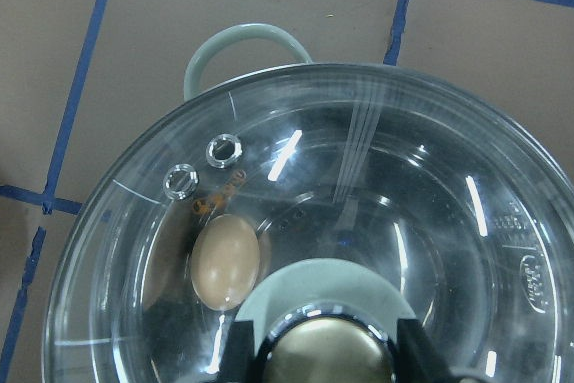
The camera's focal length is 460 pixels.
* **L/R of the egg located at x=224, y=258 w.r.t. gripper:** Left
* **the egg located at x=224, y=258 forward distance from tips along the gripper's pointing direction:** 0.114 m
